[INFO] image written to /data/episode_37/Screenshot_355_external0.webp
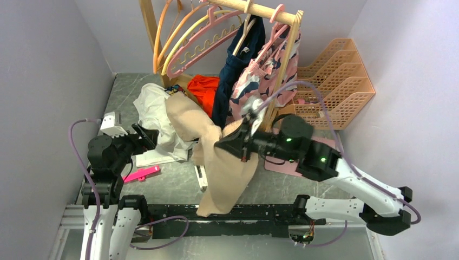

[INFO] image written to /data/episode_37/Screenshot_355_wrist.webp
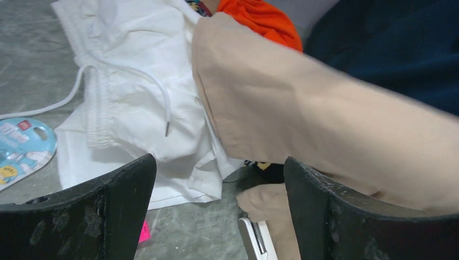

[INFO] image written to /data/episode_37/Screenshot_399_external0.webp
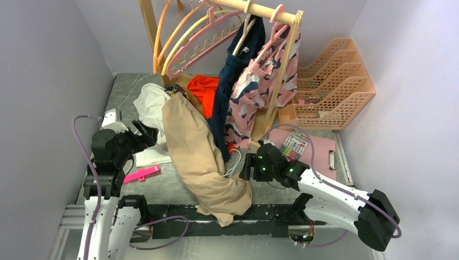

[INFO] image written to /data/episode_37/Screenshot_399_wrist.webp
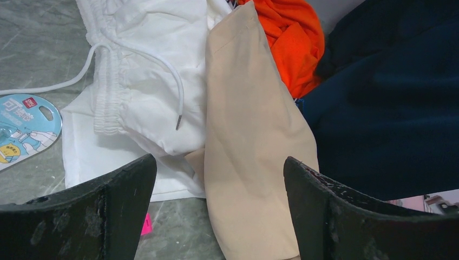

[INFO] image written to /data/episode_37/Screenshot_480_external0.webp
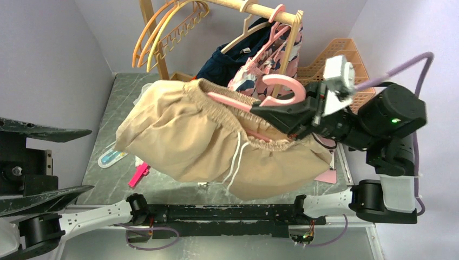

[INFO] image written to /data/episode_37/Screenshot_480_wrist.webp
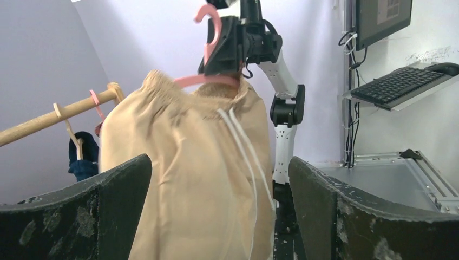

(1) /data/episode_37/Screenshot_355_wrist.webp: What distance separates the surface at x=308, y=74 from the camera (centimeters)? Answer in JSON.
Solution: {"estimate_cm": 23.2}
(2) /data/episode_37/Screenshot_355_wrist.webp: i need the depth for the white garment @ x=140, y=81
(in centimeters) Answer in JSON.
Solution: {"estimate_cm": 31.2}
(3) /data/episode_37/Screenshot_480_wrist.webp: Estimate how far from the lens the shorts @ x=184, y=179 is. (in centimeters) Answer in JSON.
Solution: {"estimate_cm": 27.2}
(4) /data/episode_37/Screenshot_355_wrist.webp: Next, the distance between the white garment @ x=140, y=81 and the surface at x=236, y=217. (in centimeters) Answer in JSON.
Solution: {"estimate_cm": 26.5}
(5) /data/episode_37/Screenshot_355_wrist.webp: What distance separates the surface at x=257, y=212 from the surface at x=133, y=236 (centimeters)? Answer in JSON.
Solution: {"estimate_cm": 27.5}
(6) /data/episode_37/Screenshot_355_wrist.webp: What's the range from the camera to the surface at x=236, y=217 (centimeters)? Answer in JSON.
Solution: {"estimate_cm": 40.0}
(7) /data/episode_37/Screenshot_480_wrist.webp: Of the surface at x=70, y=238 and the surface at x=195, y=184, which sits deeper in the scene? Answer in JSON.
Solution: {"estimate": "surface at x=195, y=184"}
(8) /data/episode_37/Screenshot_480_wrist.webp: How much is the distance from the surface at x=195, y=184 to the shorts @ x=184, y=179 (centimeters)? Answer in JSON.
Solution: {"estimate_cm": 1.6}
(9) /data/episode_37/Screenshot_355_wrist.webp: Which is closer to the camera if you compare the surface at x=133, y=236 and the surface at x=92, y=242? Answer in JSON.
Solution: {"estimate": "surface at x=92, y=242"}
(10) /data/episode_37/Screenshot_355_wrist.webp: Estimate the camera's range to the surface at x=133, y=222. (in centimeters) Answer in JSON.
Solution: {"estimate_cm": 11.4}
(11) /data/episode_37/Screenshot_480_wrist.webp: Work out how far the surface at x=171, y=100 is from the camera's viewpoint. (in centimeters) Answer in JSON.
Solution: {"estimate_cm": 30.7}
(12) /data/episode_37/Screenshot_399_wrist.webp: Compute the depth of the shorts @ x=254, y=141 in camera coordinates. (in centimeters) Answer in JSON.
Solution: {"estimate_cm": 30.7}
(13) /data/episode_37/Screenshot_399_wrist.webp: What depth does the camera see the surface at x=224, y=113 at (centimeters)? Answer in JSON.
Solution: {"estimate_cm": 27.7}
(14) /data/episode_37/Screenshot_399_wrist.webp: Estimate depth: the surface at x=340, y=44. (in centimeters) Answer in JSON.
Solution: {"estimate_cm": 54.7}
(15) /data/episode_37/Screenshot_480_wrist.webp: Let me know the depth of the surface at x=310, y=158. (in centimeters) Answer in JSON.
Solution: {"estimate_cm": 106.2}
